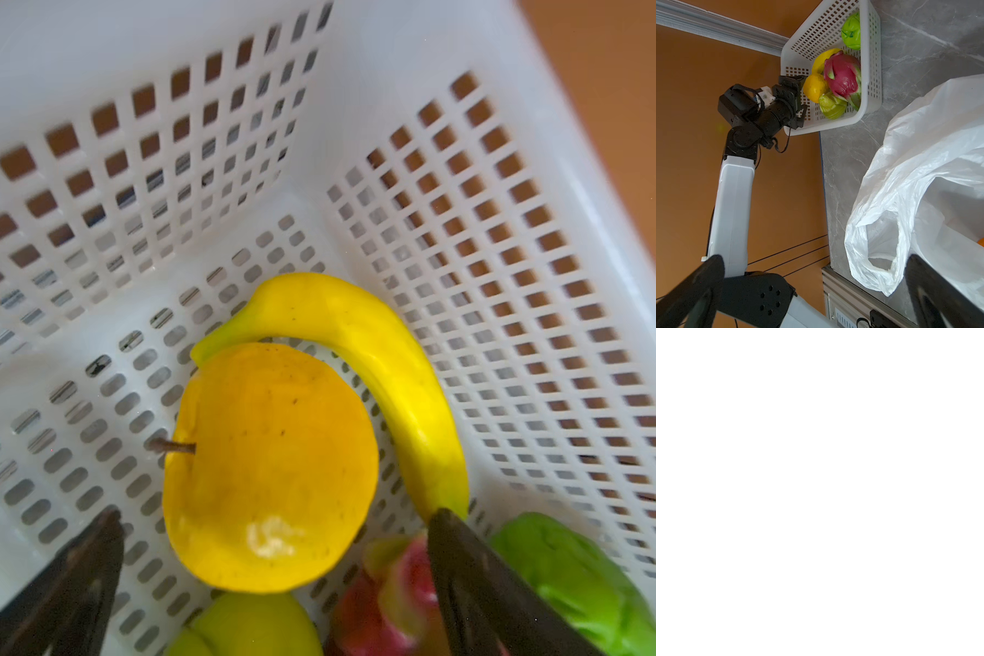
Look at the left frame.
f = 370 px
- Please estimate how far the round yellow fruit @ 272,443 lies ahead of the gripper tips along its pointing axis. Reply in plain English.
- Close to 1.7 cm.
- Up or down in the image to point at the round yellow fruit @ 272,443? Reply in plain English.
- Nudge it up.
